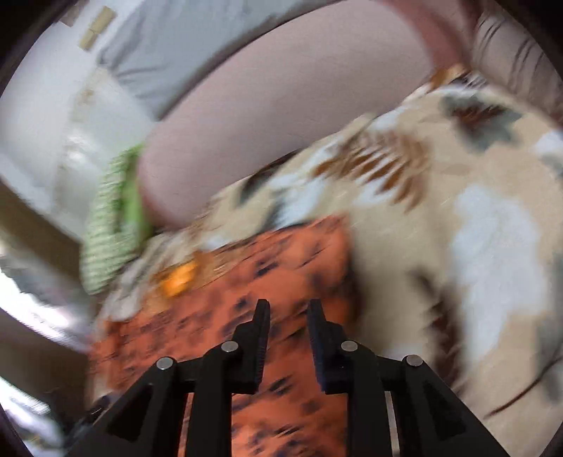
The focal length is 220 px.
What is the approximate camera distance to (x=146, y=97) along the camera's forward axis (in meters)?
0.348

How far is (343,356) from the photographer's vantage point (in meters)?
0.072

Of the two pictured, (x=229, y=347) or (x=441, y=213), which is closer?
(x=229, y=347)

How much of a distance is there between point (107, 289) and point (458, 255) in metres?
0.795

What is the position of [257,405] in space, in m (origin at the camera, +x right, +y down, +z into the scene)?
(-0.024, 0.132, 0.144)

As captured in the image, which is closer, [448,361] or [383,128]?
[448,361]

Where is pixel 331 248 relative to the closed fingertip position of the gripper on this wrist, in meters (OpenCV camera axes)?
(0.035, -0.035, 0.040)

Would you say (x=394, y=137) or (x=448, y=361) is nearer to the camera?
(x=448, y=361)

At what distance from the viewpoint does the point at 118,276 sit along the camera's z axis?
1.575 feet

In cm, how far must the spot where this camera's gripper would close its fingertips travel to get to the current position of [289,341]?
4.5

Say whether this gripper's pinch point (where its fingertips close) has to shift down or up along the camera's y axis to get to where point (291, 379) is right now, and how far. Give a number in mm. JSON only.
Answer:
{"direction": "down", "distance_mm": 62}

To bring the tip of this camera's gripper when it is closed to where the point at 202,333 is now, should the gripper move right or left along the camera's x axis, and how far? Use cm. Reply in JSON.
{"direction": "left", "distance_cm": 9.2}

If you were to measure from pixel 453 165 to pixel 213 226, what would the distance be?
0.333 metres

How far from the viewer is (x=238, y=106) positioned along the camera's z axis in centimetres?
30.0

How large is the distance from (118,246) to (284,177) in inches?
17.72

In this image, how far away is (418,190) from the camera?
16.0 centimetres

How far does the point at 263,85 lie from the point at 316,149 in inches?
5.76

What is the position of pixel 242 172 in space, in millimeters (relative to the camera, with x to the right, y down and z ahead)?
(-78, -136, 370)

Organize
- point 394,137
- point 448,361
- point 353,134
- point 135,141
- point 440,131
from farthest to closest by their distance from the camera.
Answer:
point 135,141 > point 353,134 > point 394,137 > point 440,131 > point 448,361

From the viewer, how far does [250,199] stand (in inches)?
12.14

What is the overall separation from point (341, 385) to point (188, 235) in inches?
15.24

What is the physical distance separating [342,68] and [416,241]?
0.287 m

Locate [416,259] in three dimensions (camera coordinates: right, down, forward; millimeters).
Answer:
(99, 9, 143)

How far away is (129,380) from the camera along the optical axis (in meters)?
0.261

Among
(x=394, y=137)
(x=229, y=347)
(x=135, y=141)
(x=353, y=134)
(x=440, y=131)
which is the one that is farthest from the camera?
(x=135, y=141)

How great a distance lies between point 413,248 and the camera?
0.148 meters

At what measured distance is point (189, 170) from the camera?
378 mm
